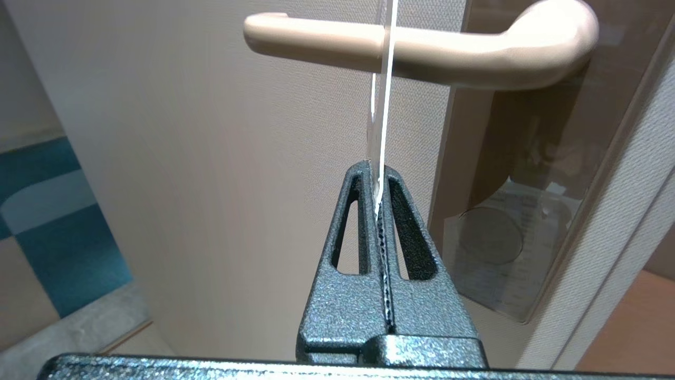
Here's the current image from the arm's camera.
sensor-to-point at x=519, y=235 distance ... 17.5 centimeters
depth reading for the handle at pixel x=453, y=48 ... 9.9 centimeters
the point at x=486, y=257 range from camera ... 19.2 centimeters
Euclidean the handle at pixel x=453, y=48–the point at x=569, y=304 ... 17.0 centimeters
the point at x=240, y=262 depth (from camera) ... 45.1 centimeters
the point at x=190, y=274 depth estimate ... 61.7 centimeters
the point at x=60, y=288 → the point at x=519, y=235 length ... 159.4 centimeters
